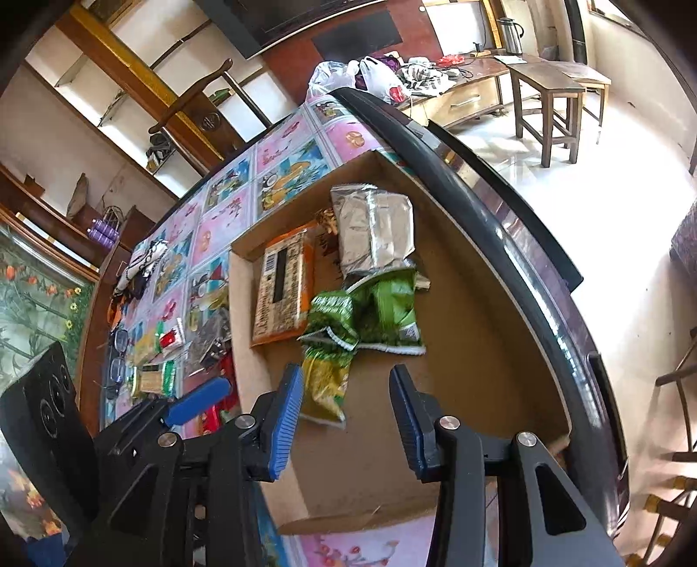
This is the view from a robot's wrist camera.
(1) what depth is the green packets at pixel (x=370, y=305) at
Solution: Close to 190 millimeters.
(2) what depth is pixel (x=142, y=244) at
Solution: Close to 640 millimeters.
(3) what depth is pixel (x=327, y=214) at
Solution: Close to 240 millimeters.
